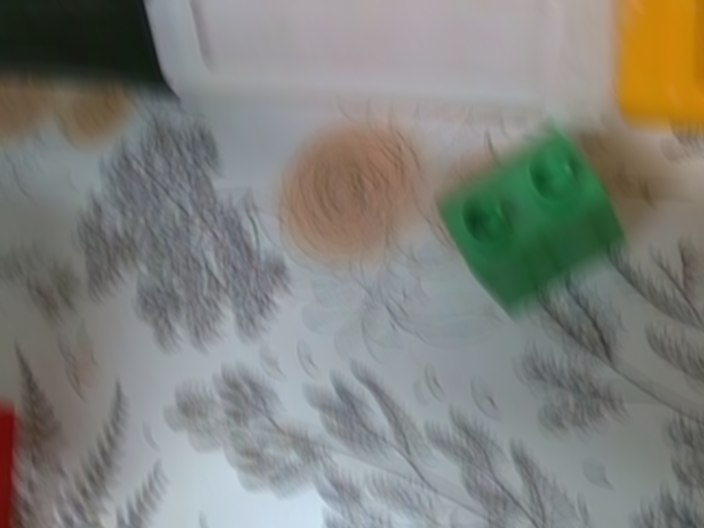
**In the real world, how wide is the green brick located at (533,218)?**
About 3.1 cm

